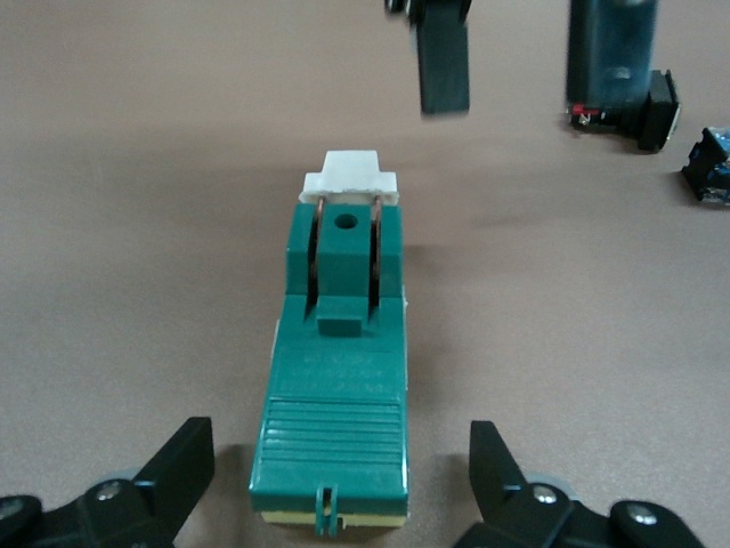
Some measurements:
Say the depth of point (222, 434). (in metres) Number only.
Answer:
0.155
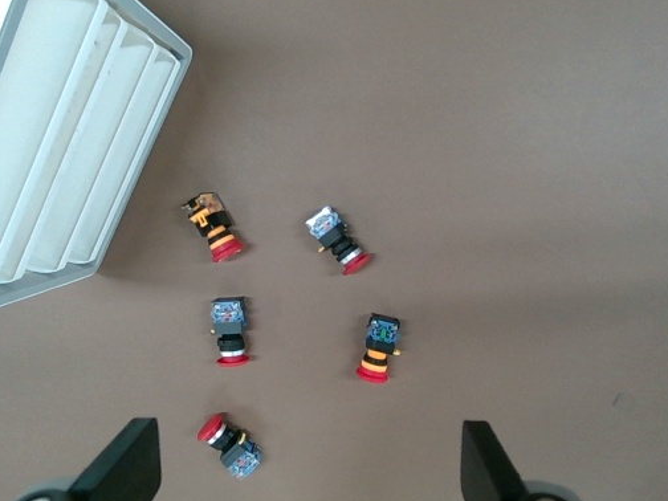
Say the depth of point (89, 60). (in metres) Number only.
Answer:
0.408
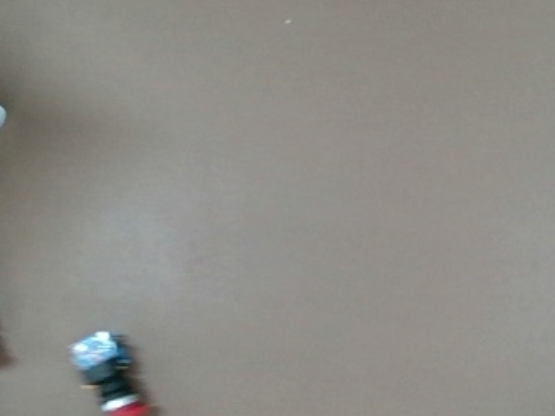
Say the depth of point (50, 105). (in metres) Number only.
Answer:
0.633
